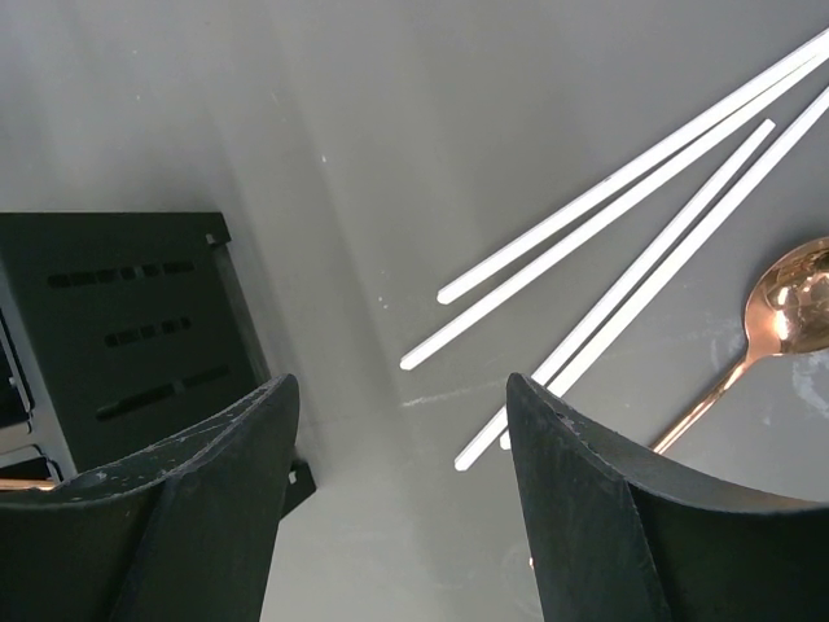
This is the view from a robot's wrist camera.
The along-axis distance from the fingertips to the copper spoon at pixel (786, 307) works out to 42 millimeters.
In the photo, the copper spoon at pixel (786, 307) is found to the right of the gripper.
